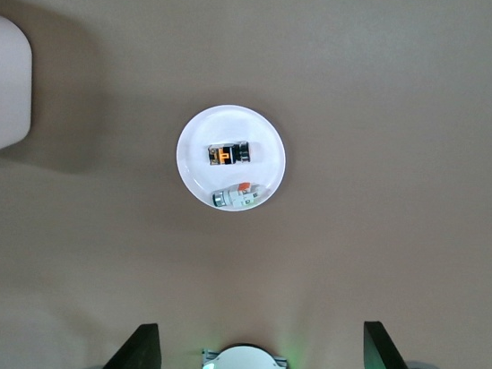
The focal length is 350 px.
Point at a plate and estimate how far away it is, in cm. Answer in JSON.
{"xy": [227, 123], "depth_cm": 57.3}
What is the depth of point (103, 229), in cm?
65.8
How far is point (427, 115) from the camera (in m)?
0.57
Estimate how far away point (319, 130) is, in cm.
58.5
